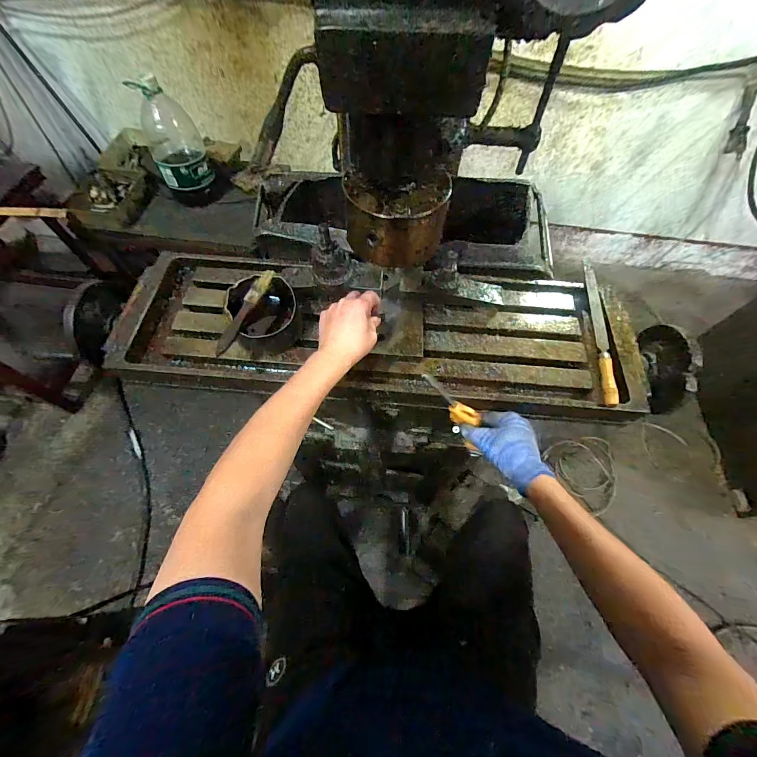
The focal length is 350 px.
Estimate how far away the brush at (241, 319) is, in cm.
49.4
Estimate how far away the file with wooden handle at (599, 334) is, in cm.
54.9
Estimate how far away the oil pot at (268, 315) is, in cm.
52.5
